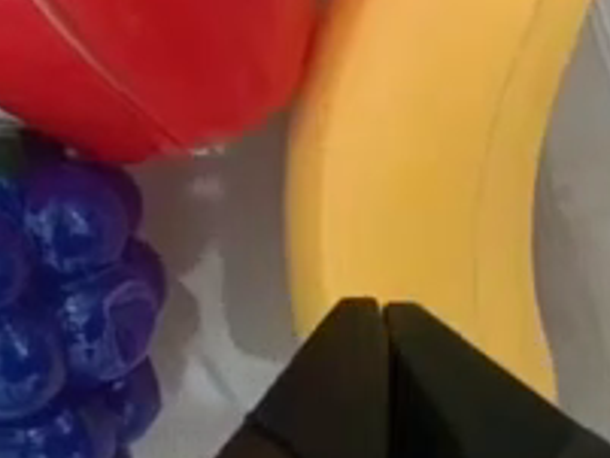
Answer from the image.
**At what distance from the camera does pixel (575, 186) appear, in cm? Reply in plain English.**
Seen from the camera, pixel (575, 186) lies at a depth of 15.6 cm.

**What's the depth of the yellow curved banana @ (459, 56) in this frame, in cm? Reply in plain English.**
The yellow curved banana @ (459, 56) is at a depth of 12.3 cm.

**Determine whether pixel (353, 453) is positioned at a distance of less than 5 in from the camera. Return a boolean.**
True

